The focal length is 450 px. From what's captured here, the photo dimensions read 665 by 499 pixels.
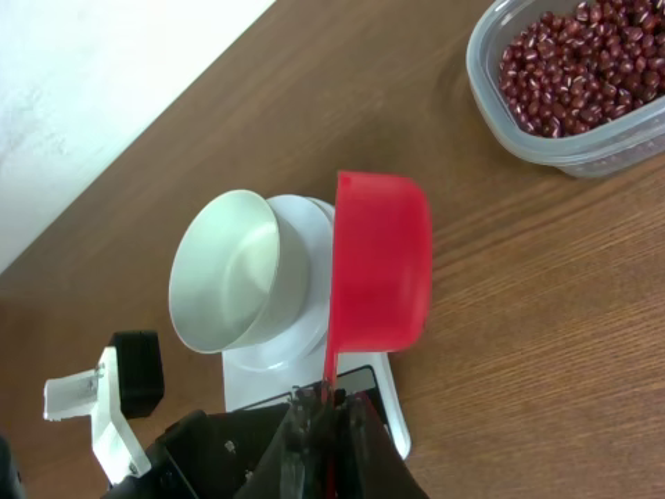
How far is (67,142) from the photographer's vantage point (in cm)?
66.9

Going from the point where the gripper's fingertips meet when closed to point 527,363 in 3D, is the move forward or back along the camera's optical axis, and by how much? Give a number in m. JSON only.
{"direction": "forward", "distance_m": 0.166}

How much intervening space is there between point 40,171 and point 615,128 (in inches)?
30.68

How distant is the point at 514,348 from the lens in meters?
0.267

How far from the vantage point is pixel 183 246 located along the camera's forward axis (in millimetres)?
361

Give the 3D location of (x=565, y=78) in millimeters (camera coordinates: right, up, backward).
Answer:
(126, 92, -238)

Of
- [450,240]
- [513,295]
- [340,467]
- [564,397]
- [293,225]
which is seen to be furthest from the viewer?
[293,225]

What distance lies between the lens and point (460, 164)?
1.066ft

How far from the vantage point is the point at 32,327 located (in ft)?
2.389

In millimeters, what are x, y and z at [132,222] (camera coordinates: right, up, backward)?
(-272, 37, -616)

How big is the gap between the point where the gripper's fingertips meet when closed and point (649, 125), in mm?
190

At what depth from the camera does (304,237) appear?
34.4 centimetres

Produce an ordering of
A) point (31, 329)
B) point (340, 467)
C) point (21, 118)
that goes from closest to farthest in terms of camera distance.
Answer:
point (340, 467) → point (21, 118) → point (31, 329)

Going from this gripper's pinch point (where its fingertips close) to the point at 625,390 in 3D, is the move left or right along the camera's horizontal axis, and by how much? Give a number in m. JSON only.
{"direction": "right", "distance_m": 0.150}

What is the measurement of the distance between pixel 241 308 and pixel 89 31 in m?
0.417

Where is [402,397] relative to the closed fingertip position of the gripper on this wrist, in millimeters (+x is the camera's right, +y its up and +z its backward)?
(46, -65, -208)

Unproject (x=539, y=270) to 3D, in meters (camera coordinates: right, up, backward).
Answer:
(0.126, -0.013, -0.271)

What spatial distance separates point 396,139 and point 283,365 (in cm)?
20.1

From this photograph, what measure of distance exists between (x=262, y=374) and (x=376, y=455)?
0.996ft

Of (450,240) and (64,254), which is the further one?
(64,254)

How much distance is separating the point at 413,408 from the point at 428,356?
0.115 ft

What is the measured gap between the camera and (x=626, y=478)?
0.715 feet

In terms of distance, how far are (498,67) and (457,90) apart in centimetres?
8.8

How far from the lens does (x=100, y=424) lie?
24.4 centimetres

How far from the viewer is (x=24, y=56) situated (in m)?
0.549

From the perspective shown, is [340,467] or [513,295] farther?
[513,295]

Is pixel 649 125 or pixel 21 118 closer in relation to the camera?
pixel 649 125
